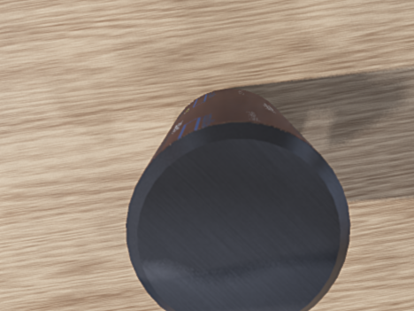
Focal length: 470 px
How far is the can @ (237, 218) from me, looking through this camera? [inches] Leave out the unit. 5.2
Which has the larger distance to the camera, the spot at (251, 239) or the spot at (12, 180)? spot at (12, 180)
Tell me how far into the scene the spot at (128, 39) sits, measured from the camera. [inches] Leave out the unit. 9.5
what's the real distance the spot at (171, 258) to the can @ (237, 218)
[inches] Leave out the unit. 0.9
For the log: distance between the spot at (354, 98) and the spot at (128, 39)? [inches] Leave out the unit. 4.8
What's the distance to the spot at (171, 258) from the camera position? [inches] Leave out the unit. 5.4
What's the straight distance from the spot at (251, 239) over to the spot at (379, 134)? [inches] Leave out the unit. 5.7
